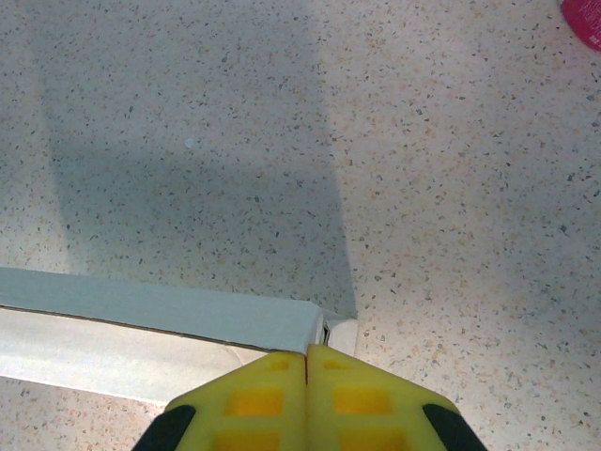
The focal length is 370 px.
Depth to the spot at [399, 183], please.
Approx. 238 mm.
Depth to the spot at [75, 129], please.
Approx. 303 mm.
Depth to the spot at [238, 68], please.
Approx. 281 mm.
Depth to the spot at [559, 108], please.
Approx. 226 mm.
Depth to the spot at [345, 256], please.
Approx. 236 mm.
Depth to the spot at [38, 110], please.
Approx. 316 mm.
